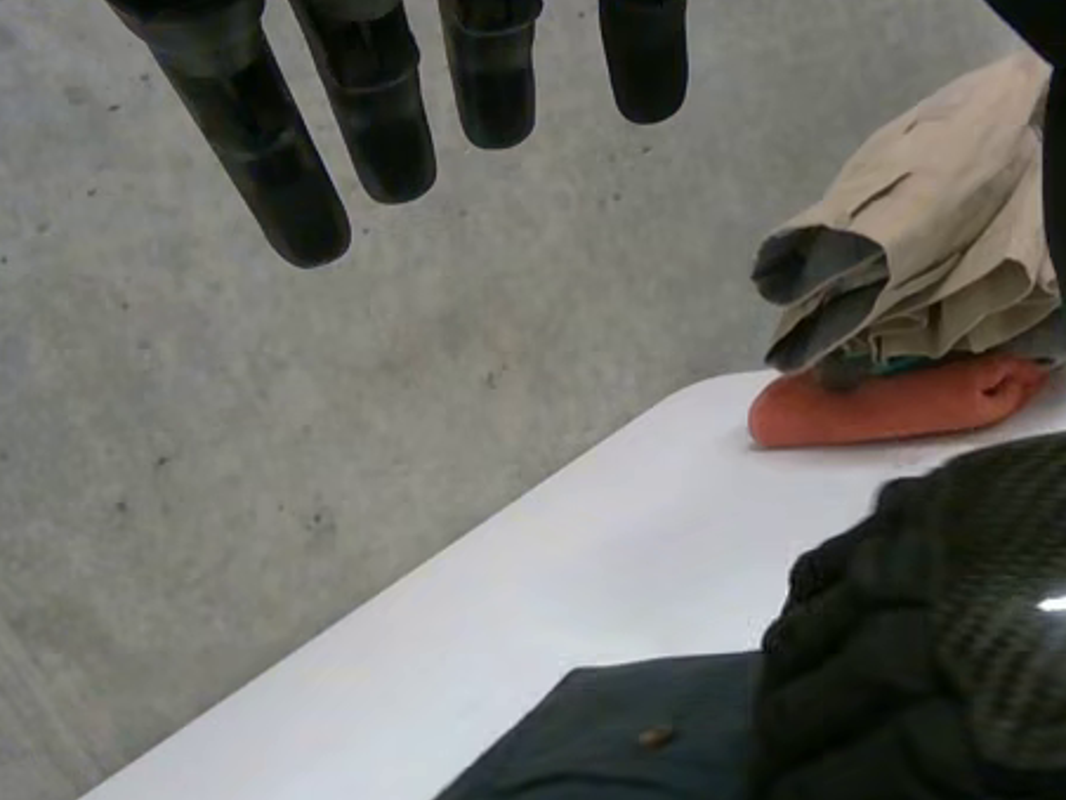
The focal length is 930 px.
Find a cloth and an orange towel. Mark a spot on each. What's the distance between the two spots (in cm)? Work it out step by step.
Cloth: at (920, 258), depth ≈ 51.6 cm
Orange towel: at (972, 392), depth ≈ 56.9 cm
Offset across the image ≈ 8.4 cm
Depth offset = 56.9 - 51.6 = 5.3 cm
Distance = sqrt(offset across the image^2 + depth offset^2) = sqrt(8.4^2 + 5.3^2) = 9.9 cm
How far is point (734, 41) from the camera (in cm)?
109.1
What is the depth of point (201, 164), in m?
0.656
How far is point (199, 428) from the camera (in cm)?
65.0
